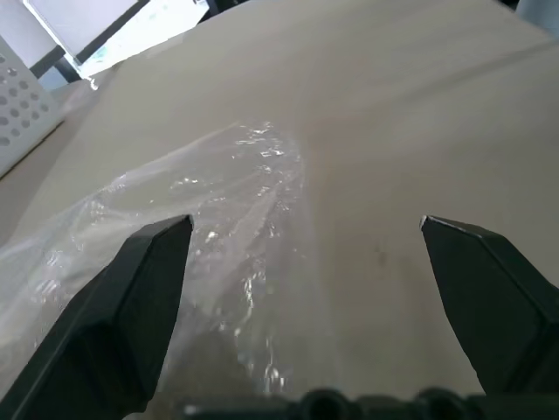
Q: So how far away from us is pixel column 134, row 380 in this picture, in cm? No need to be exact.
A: 7
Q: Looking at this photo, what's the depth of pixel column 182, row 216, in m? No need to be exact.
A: 0.10
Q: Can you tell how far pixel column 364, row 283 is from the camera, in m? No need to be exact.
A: 0.13
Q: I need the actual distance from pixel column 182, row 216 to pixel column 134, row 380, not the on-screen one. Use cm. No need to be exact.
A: 5
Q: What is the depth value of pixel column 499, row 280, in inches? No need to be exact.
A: 3
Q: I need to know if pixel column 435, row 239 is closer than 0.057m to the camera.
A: no
